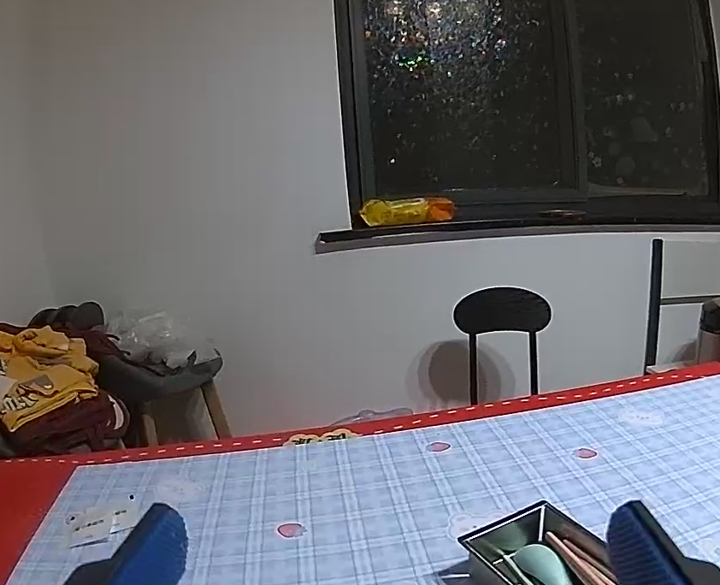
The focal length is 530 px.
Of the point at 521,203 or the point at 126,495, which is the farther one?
the point at 521,203

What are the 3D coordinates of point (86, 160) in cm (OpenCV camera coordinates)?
(-73.7, -37.6, 126.3)

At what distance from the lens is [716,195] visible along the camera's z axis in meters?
1.635

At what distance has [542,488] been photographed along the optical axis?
0.509 metres

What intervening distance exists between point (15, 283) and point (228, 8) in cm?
88.0

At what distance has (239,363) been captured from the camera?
140.2 centimetres

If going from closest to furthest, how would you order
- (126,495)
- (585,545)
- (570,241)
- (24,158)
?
(585,545)
(126,495)
(24,158)
(570,241)

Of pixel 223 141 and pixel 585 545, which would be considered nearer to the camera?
pixel 585 545

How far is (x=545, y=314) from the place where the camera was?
4.091 ft

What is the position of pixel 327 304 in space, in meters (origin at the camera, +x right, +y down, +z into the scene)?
(-0.086, 0.032, 1.413)

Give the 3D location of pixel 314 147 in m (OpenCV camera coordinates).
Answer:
(-0.122, -0.382, 1.348)

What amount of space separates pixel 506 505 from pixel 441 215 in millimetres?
994

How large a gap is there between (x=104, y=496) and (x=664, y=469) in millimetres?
672

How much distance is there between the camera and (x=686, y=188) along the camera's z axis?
64.97 inches

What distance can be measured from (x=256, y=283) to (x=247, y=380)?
267 mm

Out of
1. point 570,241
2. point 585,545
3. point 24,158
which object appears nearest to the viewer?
point 585,545

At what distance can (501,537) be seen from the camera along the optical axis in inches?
15.93

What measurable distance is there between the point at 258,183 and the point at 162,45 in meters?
0.483

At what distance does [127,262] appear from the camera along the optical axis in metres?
1.321

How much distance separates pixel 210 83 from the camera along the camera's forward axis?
1284 millimetres

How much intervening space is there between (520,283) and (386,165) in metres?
0.508

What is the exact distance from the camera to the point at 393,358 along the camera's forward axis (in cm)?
146.3

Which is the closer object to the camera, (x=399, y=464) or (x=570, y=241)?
(x=399, y=464)
